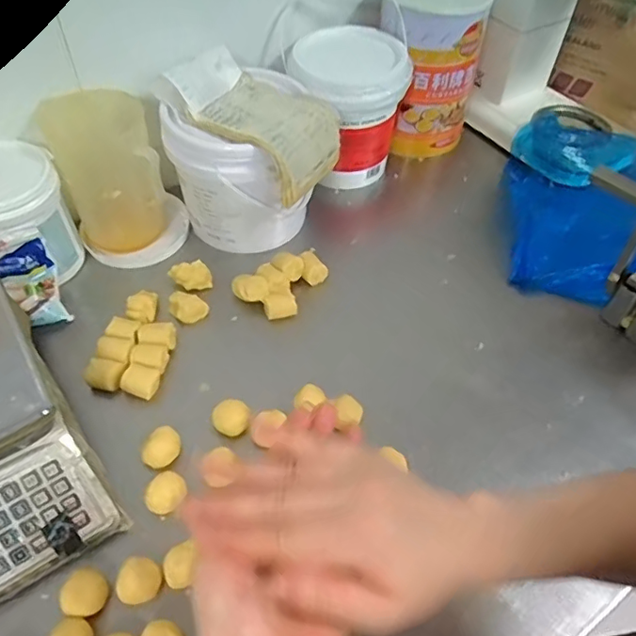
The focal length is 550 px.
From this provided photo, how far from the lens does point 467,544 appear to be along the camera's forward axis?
30.4 cm

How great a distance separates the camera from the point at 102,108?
0.724 metres

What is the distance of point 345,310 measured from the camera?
0.782 metres

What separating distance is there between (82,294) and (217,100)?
1.172 ft

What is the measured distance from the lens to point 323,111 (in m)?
0.728

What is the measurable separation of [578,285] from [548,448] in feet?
1.012

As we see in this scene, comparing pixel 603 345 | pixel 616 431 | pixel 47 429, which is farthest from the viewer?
pixel 603 345

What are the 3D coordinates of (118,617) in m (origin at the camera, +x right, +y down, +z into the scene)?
(-0.194, 0.291, 0.530)

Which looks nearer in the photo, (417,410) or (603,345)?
(417,410)

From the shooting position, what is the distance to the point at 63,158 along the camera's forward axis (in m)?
0.721

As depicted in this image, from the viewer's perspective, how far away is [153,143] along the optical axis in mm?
760

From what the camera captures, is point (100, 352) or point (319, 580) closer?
point (319, 580)

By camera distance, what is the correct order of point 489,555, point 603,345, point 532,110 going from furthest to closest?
1. point 532,110
2. point 603,345
3. point 489,555

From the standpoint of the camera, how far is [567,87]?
1.101 m

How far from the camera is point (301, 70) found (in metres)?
0.808

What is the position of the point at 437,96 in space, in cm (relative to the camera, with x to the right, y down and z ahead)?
(20.0, -37.2, 91.6)

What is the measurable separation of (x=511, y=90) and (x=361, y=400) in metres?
0.695

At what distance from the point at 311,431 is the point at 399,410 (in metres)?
0.370

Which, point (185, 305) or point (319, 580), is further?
point (185, 305)

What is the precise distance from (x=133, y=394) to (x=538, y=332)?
1.842 feet

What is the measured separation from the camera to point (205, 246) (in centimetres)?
84.8

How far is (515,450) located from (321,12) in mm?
704

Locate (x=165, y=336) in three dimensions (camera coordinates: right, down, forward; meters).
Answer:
(-0.201, 0.024, 0.717)
